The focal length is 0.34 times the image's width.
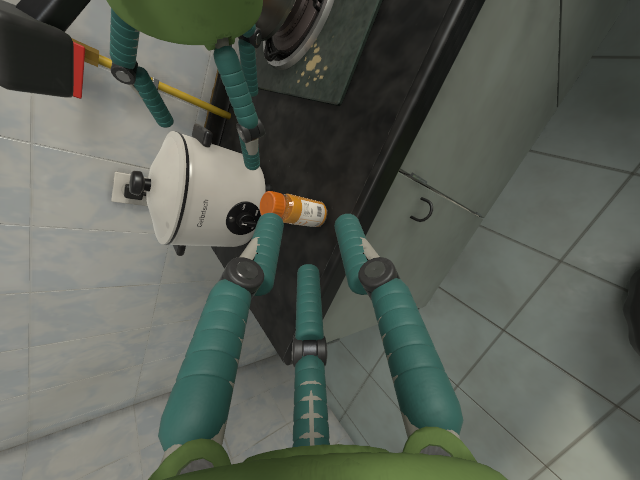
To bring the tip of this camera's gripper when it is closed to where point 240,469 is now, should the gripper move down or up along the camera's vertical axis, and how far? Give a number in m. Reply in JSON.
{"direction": "down", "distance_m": 0.023}

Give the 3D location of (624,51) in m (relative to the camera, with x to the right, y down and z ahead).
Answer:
(0.886, -0.548, 0.694)

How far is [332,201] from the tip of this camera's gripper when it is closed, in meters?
0.262

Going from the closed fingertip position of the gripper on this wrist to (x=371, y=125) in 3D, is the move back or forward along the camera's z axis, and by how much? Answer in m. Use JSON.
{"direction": "forward", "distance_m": 0.208}

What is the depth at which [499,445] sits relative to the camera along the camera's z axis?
84.3 cm

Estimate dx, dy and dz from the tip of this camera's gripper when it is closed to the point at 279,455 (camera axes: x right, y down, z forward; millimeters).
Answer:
(-2, 34, -83)

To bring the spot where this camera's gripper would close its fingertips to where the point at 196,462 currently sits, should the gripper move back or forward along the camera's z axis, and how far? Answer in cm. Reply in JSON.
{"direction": "back", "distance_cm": 8.7}

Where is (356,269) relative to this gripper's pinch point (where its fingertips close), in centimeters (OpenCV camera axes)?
(2.0, 0.4, -3.6)

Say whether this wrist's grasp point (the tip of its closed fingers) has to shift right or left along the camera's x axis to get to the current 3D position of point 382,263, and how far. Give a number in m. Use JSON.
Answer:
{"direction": "right", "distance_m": 0.029}

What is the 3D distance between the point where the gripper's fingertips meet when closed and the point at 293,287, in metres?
0.320

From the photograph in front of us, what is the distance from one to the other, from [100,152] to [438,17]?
28.95 inches

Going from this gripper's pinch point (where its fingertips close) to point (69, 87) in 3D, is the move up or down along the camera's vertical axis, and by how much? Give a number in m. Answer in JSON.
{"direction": "up", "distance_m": 0.071}

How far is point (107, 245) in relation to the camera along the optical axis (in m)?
0.682

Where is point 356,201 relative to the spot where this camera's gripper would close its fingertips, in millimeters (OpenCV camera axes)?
(59, -64, 219)

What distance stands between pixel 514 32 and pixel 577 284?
29.93 inches

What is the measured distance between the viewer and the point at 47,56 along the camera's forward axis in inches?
3.48

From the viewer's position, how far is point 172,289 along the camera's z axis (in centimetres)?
87.6

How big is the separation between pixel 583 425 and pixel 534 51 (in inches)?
40.05

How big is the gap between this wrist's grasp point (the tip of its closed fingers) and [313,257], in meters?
0.276

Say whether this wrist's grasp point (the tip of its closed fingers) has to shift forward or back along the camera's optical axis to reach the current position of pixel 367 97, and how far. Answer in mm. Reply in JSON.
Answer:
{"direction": "forward", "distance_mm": 215}
